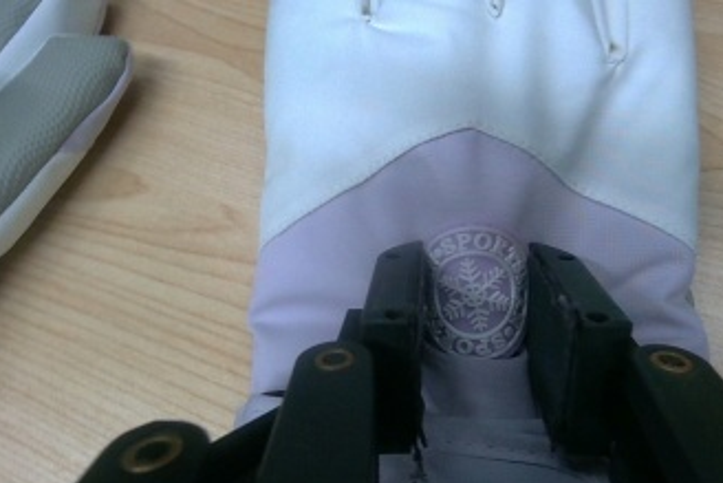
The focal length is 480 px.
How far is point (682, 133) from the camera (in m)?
0.10
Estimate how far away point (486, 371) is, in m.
0.09
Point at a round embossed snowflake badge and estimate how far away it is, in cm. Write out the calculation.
Pixel: (477, 256)
Endpoints: (477, 228), (477, 353)
Size in the image = 353 − 228 = 125 px
Actual size ≈ 2.4 cm
Depth = focal length × actual size ÷ size in the image = 480 × 2.4 ÷ 125 = 9.2 cm
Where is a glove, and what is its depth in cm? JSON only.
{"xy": [42, 71], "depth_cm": 14.1}
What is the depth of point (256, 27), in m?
0.17
